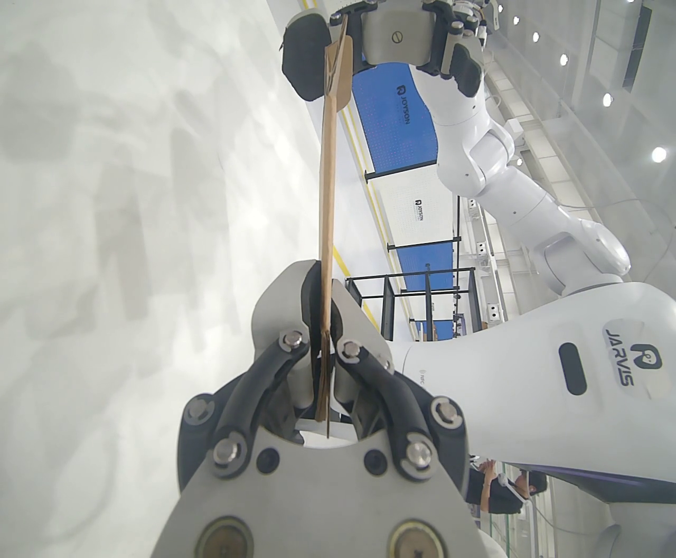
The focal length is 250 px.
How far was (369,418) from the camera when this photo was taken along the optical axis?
8.0 cm

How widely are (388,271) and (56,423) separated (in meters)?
4.210

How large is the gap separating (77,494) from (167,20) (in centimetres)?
42.2

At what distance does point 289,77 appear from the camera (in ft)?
0.646

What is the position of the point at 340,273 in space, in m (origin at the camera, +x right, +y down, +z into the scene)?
(0.166, -0.089, 2.391)

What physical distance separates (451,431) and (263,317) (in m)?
0.072

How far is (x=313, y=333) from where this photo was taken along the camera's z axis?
4.39 inches

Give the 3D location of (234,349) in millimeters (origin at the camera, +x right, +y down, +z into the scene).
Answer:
(-108, 80, 308)

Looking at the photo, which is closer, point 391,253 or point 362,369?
point 362,369

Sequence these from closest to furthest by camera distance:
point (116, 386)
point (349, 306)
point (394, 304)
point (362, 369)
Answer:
point (362, 369), point (349, 306), point (116, 386), point (394, 304)

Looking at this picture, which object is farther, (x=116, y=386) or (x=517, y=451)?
(x=517, y=451)

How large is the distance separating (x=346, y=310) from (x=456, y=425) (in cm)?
5.4

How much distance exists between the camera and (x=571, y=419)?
28.9cm

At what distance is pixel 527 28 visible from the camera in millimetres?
4044

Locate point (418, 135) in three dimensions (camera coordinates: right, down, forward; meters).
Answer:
(1.097, -1.702, 2.847)

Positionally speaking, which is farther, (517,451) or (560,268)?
(560,268)

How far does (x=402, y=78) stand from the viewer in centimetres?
249.8

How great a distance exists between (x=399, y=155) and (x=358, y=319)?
3.511 m

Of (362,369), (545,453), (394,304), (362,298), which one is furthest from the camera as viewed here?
(362,298)

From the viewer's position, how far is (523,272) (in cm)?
474.3

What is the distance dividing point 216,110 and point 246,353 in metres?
0.305

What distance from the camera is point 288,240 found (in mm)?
448

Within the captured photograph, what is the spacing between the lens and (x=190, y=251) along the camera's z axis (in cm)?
25.9
